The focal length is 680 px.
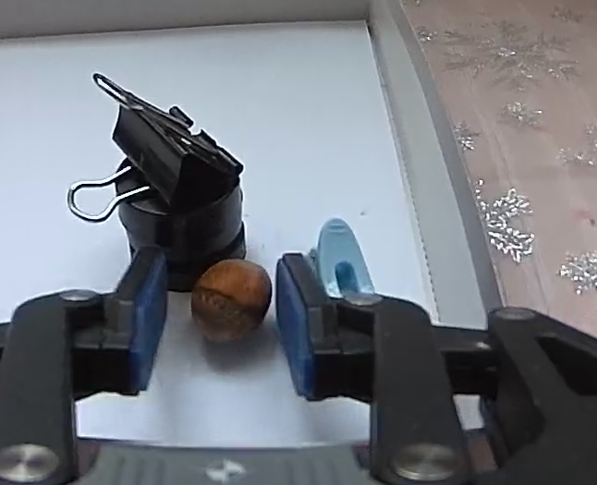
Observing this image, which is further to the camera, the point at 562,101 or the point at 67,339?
the point at 562,101

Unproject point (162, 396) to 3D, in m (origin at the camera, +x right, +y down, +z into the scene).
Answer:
(-0.032, 0.039, 0.166)

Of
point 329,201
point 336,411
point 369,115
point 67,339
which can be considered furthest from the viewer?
point 369,115

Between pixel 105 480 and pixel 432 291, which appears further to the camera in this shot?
pixel 432 291

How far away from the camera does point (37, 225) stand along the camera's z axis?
0.678ft

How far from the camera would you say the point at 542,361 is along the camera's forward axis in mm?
80

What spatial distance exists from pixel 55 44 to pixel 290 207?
0.499 feet

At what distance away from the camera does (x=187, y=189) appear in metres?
0.168

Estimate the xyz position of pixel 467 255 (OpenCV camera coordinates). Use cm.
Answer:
(4.1, 0.4, 16.5)

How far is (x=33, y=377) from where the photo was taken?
74 millimetres

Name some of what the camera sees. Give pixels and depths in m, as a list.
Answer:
- black binder clip (177,154): 0.165 m
- brown ball (230,293): 0.168 m
- light blue clip (344,256): 0.179 m
- black cylinder (187,228): 0.174 m

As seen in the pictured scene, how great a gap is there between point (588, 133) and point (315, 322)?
0.601ft

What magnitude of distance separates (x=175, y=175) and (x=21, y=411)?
0.103 m

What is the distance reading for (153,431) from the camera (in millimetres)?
158

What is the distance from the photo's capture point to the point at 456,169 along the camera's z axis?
0.182m

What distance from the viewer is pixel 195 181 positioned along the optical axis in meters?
0.168

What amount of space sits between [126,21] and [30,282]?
0.501ft

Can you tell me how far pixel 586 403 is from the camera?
0.227ft
